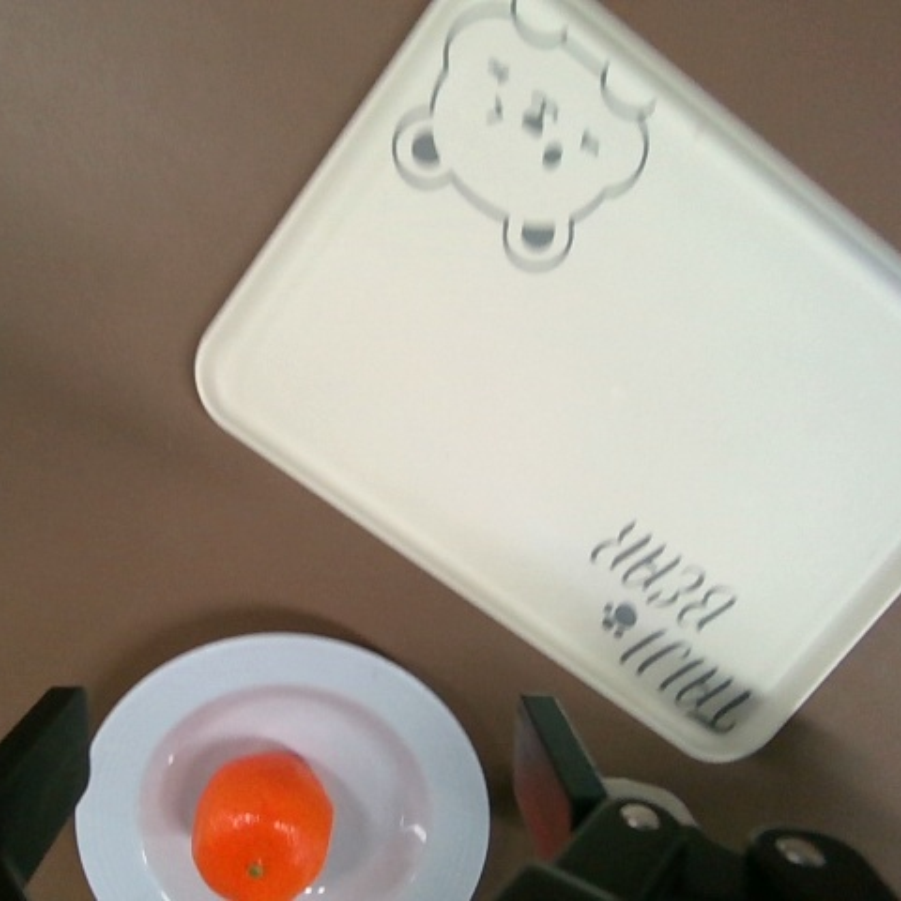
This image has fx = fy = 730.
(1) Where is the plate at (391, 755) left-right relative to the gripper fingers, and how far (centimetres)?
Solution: 3.3 centimetres to the right
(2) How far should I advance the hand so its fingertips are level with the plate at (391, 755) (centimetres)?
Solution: 22.5 centimetres
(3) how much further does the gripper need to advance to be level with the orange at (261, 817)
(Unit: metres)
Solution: 0.190 metres
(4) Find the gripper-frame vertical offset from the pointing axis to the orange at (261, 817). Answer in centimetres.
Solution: 13.6 centimetres down
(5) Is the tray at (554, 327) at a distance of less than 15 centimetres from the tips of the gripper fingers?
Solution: no
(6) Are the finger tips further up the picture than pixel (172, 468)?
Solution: no
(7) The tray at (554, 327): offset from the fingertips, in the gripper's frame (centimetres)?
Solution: 11.4 centimetres to the right; 11.0 centimetres up; 21.6 centimetres forward
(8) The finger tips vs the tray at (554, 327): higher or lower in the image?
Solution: lower
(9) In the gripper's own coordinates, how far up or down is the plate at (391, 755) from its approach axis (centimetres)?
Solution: 12.1 centimetres down
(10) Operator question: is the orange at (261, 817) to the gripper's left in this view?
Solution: yes
